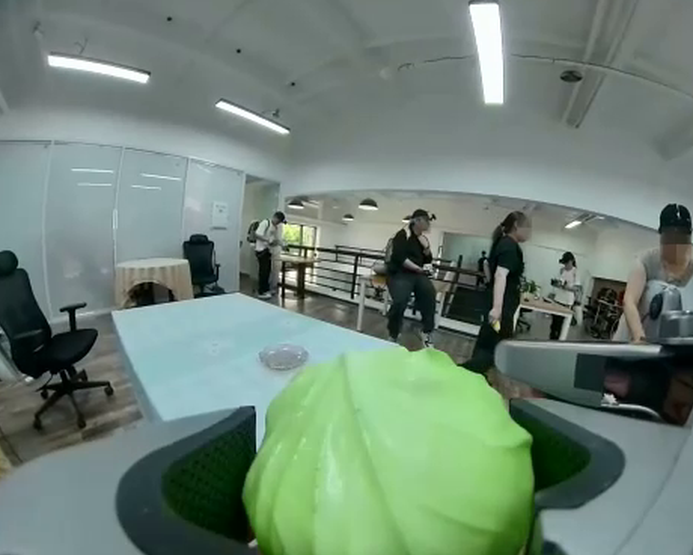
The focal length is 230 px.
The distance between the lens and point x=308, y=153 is four hundred thirty-one centimetres.
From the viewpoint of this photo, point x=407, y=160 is three hundred thirty centimetres away.
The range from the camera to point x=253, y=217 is four hundred eighty-nine centimetres.
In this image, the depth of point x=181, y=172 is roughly two hundred ninety-eight centimetres.
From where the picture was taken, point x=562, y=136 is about one hundred ninety-eight centimetres away.
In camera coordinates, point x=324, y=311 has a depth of three hundred sixty-one centimetres.
